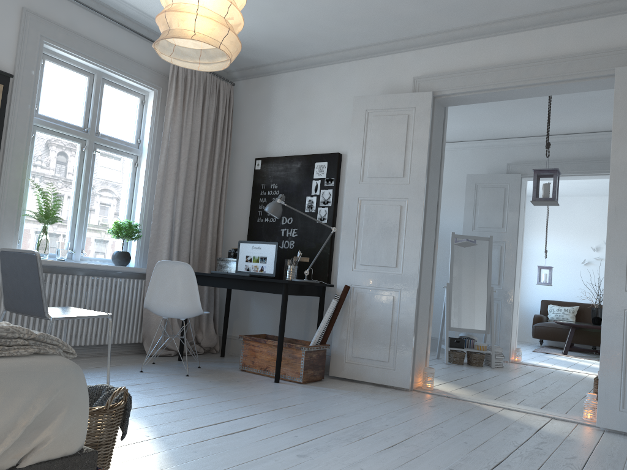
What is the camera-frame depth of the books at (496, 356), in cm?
618.5
